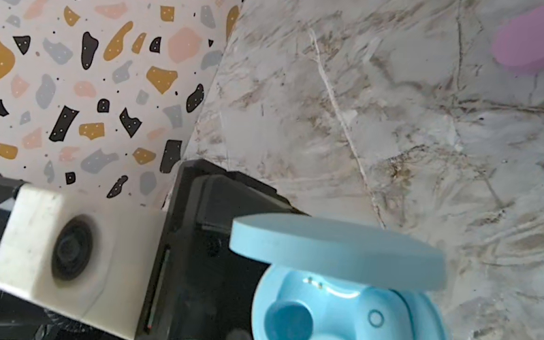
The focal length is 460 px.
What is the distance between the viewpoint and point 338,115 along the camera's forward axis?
0.529 m

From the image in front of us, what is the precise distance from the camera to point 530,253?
0.392 meters

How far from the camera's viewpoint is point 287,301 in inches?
6.25

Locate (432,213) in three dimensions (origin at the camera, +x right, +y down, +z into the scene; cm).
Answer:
(13.6, 3.2, 44.3)

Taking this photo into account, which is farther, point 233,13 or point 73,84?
point 233,13

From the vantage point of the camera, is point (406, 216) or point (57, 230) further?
point (406, 216)

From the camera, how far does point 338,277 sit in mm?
119

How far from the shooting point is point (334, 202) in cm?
50.9

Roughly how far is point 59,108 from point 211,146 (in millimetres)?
228

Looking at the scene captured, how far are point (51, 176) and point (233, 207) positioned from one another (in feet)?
1.833

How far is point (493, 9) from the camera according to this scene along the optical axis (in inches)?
17.41

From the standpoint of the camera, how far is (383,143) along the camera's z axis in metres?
0.487

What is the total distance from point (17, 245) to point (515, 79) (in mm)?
413

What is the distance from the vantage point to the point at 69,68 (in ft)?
2.000

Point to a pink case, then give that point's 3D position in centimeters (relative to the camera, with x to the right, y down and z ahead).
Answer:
(536, 41), at (20.4, -9.8, 39.2)

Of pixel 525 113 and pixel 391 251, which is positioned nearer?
pixel 391 251

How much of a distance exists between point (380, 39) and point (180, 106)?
14.26 inches

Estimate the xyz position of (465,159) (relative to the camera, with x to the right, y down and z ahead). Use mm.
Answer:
(162, -13, 435)
